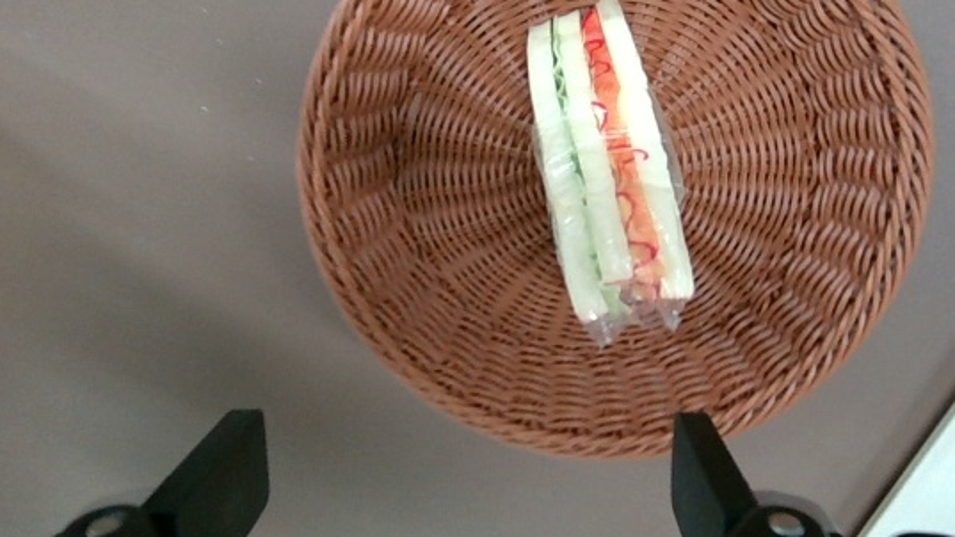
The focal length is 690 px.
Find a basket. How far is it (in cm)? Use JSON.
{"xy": [772, 32], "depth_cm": 33.9}
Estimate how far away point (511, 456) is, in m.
0.425
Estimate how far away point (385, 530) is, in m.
0.445
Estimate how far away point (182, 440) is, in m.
0.438
